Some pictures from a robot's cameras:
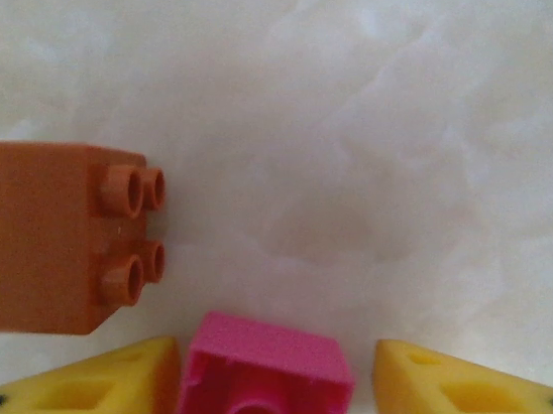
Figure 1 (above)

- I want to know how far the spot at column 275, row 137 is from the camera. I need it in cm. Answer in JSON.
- {"answer_cm": 9.4}
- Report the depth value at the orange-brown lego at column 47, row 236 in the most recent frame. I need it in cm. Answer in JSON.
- {"answer_cm": 6.3}
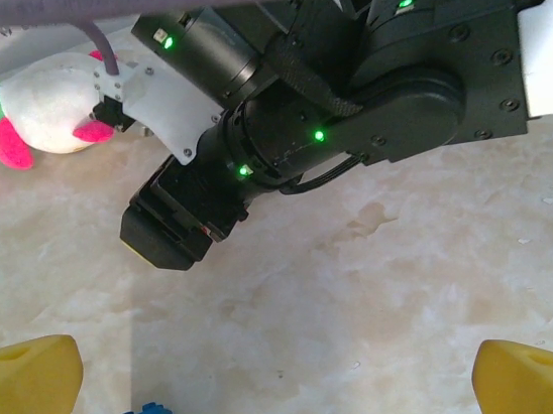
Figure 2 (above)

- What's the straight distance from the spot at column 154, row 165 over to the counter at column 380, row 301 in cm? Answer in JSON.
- {"answer_cm": 26.2}
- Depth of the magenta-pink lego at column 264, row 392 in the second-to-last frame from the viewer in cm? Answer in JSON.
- {"answer_cm": 7.6}
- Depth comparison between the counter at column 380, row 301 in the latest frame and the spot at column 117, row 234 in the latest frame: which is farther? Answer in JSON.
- {"answer": "spot at column 117, row 234 in the latest frame"}
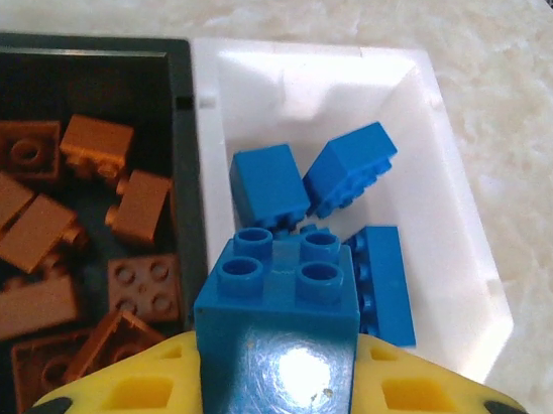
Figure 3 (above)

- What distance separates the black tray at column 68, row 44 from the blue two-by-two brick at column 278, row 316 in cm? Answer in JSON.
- {"answer_cm": 15.5}
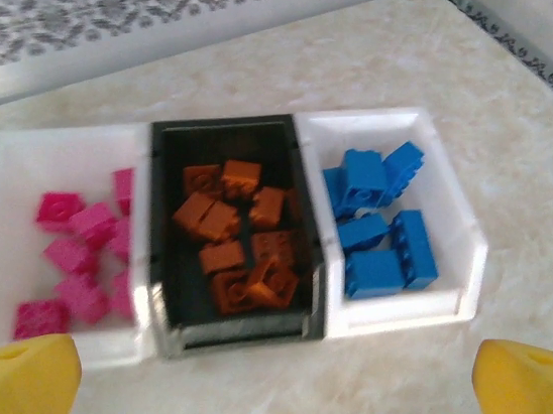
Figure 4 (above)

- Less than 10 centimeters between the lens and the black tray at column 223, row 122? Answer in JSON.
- {"answer": false}
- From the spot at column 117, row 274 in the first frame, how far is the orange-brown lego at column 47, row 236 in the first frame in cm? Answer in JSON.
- {"answer_cm": 1.3}
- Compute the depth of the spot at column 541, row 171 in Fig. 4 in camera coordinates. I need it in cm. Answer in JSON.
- {"answer_cm": 43.1}
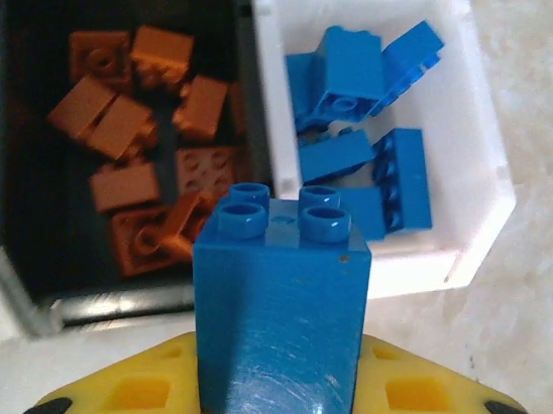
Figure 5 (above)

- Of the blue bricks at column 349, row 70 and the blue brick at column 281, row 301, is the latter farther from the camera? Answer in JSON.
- {"answer": false}
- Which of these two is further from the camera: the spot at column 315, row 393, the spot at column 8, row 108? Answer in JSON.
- {"answer": "spot at column 8, row 108"}
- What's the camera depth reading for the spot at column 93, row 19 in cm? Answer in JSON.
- {"answer_cm": 21.8}
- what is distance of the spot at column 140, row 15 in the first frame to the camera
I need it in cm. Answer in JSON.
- {"answer_cm": 9.1}
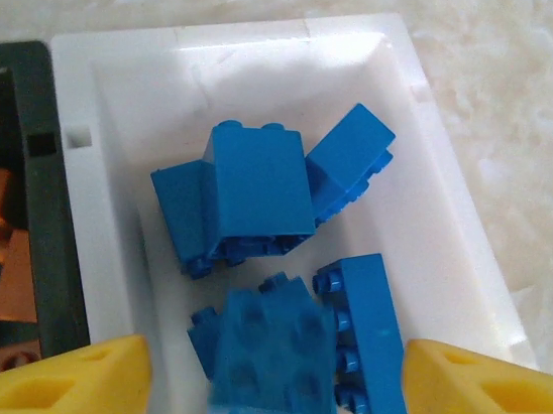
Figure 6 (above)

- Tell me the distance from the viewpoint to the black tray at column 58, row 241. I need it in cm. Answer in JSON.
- {"answer_cm": 10.2}
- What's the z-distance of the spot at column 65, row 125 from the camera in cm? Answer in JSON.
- {"answer_cm": 11.1}
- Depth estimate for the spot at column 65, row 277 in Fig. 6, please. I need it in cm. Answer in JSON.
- {"answer_cm": 10.0}
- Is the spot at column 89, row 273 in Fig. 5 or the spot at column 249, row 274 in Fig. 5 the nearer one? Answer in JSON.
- {"answer": "spot at column 249, row 274 in Fig. 5"}
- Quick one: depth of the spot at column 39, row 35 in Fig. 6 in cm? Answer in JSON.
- {"answer_cm": 20.3}
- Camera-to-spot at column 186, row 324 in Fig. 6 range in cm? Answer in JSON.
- {"answer_cm": 17.1}
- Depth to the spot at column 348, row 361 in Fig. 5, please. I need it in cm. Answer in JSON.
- {"answer_cm": 7.3}
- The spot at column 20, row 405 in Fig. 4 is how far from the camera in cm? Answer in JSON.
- {"answer_cm": 7.3}
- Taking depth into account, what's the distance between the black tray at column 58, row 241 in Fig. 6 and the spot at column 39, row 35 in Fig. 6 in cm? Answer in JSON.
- {"answer_cm": 15.5}
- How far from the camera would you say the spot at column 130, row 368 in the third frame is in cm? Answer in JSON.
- {"answer_cm": 7.3}
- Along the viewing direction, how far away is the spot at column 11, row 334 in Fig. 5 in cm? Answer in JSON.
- {"answer_cm": 18.3}
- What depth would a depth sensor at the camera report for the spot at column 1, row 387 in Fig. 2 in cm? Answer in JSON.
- {"answer_cm": 6.8}
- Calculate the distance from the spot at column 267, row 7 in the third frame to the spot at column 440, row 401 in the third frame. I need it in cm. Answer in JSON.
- {"answer_cm": 30.1}
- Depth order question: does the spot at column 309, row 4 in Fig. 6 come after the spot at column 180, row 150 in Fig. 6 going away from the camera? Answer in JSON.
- {"answer": true}
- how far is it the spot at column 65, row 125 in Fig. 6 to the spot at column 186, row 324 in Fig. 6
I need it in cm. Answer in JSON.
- {"answer_cm": 9.8}
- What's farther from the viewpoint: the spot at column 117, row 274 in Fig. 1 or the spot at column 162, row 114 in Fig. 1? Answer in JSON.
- {"answer": "spot at column 162, row 114 in Fig. 1"}
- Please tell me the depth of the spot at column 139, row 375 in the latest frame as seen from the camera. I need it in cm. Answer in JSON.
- {"answer_cm": 8.7}
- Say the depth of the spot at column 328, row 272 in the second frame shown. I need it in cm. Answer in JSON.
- {"answer_cm": 33.7}
